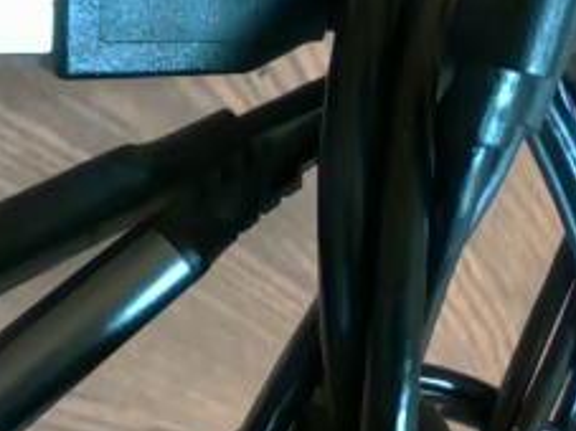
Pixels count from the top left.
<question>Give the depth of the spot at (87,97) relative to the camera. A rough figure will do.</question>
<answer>Approximately 11 in.</answer>
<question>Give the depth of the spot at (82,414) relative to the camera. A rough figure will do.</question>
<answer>Approximately 14 in.</answer>
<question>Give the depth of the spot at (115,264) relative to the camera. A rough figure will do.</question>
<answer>Approximately 4 in.</answer>
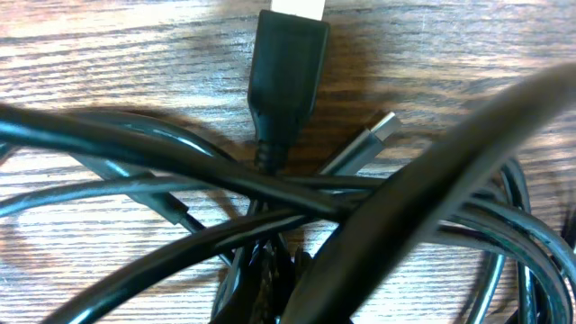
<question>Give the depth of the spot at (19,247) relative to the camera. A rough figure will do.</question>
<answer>Approximately 4 in.</answer>
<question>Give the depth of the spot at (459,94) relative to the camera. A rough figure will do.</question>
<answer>Approximately 3 in.</answer>
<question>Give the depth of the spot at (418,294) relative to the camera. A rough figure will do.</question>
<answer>Approximately 4 in.</answer>
